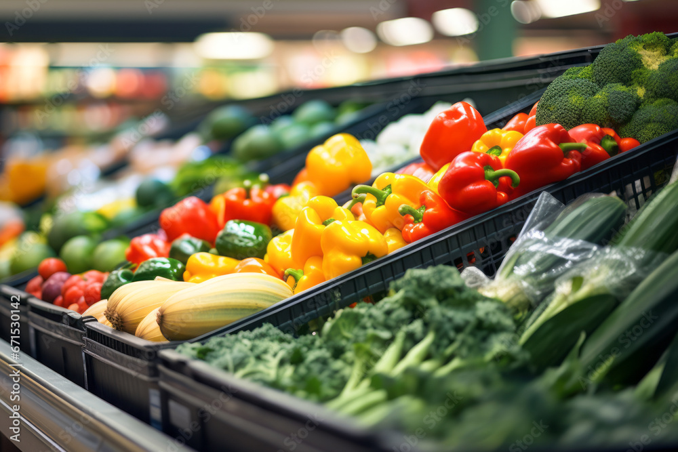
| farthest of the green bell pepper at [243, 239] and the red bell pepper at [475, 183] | The green bell pepper. |
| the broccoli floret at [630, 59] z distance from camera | 104.0 cm. |
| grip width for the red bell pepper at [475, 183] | 9.4 cm. |
